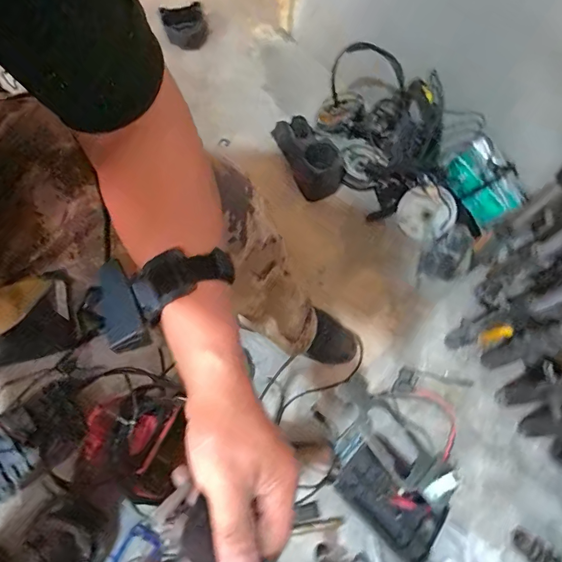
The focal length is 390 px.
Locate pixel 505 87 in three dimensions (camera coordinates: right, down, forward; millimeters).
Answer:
(399, -343, 696)

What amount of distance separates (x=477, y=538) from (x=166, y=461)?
1.795ft

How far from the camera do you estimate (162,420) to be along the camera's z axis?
0.615m

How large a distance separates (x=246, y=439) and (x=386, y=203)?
0.774m

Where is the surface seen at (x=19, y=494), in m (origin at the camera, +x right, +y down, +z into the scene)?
(-0.429, 0.350, 0.649)

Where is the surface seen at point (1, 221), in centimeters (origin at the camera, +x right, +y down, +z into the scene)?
(-28.4, -6.0, 40.2)

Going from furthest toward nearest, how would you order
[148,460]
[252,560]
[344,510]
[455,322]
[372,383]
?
1. [455,322]
2. [372,383]
3. [344,510]
4. [148,460]
5. [252,560]

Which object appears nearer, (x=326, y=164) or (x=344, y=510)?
(x=344, y=510)

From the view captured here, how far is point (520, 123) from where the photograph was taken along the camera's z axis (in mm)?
755

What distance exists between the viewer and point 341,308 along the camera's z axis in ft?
2.734

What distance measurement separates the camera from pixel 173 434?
618 millimetres

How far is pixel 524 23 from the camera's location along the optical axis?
1.825ft

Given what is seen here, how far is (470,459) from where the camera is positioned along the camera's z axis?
72.9 centimetres

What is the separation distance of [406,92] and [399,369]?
0.575 metres

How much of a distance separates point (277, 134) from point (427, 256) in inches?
18.46

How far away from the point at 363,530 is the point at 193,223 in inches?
23.61

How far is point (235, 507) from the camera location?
0.238 metres

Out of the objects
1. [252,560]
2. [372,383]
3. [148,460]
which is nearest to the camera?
[252,560]

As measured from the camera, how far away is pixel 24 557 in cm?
59.0

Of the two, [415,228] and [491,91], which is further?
[415,228]

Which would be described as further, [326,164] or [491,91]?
[326,164]

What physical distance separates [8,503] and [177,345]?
0.595 metres

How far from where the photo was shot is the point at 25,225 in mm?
407
